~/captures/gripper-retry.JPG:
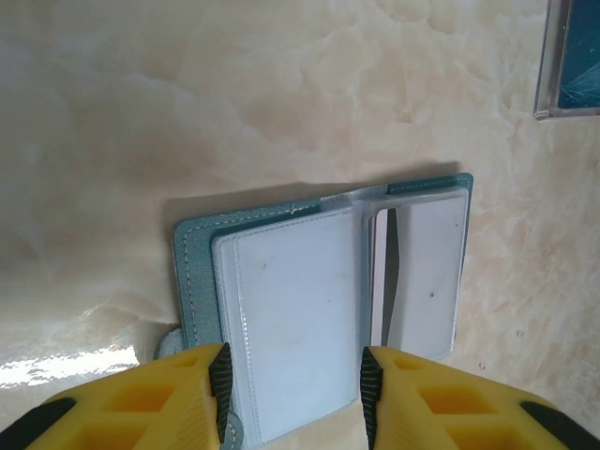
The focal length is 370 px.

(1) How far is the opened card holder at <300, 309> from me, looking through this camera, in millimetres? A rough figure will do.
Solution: 148
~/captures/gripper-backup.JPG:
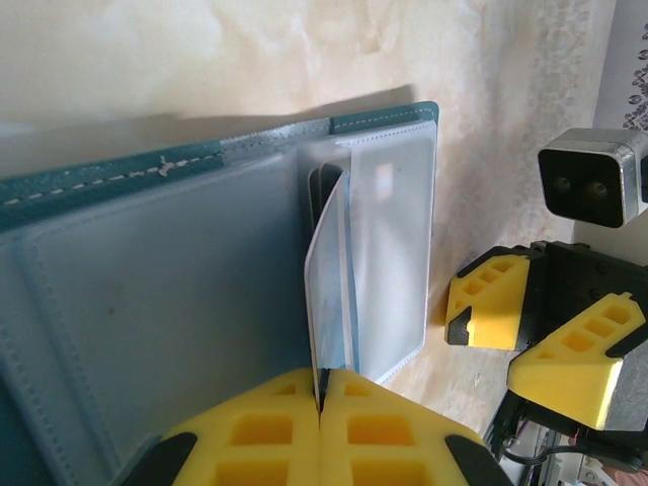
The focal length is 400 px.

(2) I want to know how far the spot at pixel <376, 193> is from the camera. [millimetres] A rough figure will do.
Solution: 117
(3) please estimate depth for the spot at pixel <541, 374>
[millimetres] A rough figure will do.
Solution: 163
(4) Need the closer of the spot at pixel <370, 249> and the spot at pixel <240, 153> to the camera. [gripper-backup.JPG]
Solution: spot at pixel <240, 153>
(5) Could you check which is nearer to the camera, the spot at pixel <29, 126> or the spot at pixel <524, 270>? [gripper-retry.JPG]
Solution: spot at pixel <29, 126>
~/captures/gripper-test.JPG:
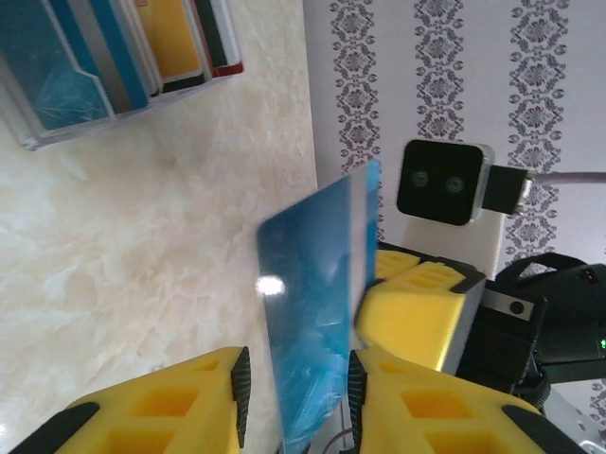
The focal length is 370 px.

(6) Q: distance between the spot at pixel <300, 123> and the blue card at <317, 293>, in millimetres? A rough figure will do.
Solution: 505
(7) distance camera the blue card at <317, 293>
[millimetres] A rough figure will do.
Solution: 102
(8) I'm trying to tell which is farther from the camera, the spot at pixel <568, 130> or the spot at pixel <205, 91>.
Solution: spot at pixel <568, 130>
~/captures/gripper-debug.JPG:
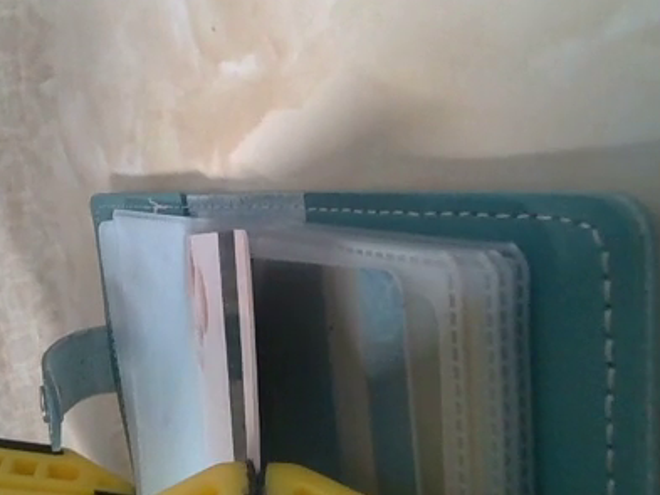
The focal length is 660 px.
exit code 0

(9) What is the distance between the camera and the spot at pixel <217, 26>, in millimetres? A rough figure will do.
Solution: 133
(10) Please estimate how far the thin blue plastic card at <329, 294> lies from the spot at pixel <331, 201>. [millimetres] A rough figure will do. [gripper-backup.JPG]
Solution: 25
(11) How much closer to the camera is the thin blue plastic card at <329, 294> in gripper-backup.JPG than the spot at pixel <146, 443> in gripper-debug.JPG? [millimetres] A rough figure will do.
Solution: 64
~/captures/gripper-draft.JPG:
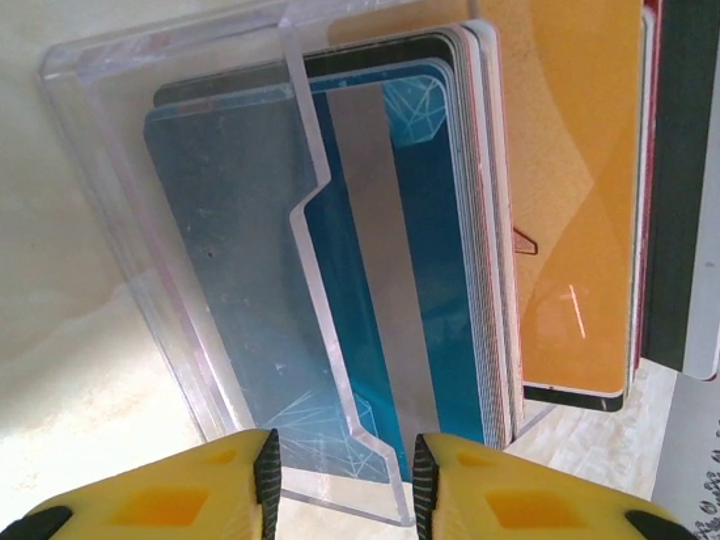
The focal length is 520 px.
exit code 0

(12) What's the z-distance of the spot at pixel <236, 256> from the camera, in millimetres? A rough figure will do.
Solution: 94
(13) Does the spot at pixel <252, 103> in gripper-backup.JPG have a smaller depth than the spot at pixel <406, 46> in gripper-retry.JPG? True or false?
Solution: True
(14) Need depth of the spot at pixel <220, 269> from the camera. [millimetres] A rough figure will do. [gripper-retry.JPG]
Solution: 127
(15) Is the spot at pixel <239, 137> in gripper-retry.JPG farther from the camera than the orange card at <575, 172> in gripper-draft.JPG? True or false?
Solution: True
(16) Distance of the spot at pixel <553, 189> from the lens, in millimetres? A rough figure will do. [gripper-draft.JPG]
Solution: 97
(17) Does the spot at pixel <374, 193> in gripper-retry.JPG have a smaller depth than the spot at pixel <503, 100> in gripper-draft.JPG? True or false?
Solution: False
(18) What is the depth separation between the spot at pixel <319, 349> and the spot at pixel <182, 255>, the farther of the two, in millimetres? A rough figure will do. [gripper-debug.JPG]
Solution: 32
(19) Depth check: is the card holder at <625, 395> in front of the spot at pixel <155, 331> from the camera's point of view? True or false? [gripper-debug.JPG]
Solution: True
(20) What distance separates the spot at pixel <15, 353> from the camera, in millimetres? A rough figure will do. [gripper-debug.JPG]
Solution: 334
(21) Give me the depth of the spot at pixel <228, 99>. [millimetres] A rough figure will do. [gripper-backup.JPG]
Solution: 88
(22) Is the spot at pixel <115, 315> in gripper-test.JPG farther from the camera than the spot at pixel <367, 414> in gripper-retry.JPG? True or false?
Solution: True
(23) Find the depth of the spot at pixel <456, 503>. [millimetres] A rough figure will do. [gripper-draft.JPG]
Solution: 65
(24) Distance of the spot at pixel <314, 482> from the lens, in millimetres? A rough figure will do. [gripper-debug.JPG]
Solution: 83
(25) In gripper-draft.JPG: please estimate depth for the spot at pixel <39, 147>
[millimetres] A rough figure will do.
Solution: 86
